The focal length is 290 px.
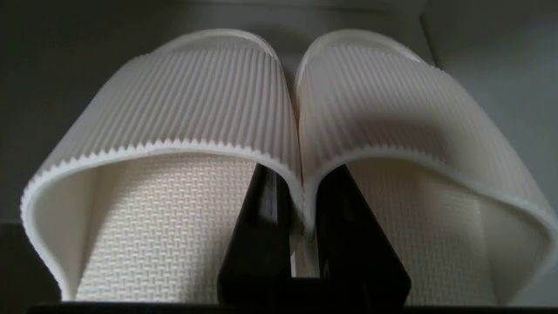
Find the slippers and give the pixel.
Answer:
[200, 113]

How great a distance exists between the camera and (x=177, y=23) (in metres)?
0.25

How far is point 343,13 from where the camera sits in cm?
25.8

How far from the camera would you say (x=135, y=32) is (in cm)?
23.8

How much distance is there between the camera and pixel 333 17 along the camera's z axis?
0.25 metres

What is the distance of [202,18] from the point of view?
0.25m
